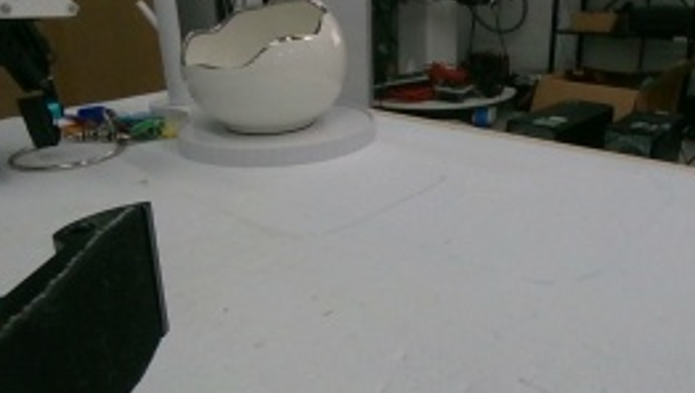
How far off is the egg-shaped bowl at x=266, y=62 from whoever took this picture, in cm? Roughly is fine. It's about 41 cm away.
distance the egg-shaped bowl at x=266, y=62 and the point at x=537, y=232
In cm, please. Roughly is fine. The distance is about 23 cm.
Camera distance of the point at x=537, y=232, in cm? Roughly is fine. Maybe 29 cm.
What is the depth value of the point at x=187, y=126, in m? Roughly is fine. The depth is 0.51 m.
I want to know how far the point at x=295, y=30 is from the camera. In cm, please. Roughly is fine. 48 cm or so.
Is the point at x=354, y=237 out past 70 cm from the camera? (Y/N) N
